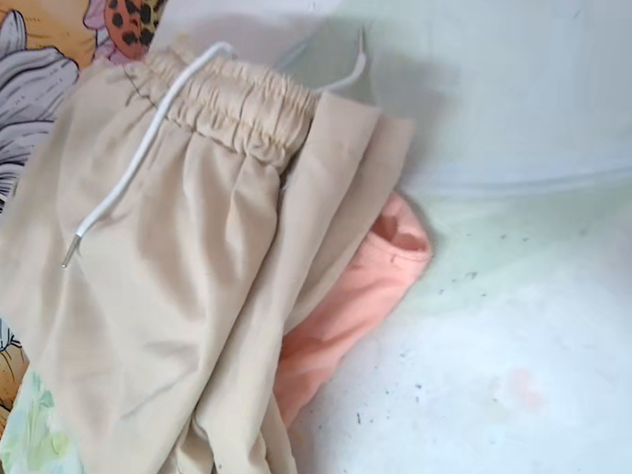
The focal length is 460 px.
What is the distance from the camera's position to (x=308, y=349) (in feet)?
0.781

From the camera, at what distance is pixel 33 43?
40.6 centimetres

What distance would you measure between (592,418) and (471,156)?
0.112 metres

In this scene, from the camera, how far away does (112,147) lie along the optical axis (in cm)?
27.9

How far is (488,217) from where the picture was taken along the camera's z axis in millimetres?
223

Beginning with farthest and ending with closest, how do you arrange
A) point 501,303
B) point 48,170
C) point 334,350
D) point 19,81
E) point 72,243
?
point 19,81 → point 48,170 → point 72,243 → point 334,350 → point 501,303

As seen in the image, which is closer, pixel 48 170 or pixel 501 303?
pixel 501 303

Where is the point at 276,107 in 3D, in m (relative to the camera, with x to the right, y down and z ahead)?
(-0.021, -0.055, 0.227)

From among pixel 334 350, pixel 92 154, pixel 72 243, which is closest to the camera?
pixel 334 350

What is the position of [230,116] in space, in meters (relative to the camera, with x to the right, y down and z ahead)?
(-0.044, -0.055, 0.236)

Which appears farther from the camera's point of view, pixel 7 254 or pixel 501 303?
pixel 7 254

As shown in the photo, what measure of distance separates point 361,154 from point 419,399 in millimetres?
107

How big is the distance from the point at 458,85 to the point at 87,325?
0.259 meters

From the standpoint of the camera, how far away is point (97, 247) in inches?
9.62

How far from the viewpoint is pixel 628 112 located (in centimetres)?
20.6

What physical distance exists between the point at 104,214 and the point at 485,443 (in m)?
0.221

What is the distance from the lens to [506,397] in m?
0.198

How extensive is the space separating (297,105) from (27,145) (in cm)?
33.8

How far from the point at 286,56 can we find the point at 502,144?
0.159 m

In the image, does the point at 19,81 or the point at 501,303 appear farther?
the point at 19,81

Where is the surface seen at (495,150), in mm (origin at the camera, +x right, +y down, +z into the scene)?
(76, -33, 230)

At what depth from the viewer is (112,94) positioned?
292 mm

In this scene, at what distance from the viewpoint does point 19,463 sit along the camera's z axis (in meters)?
0.410
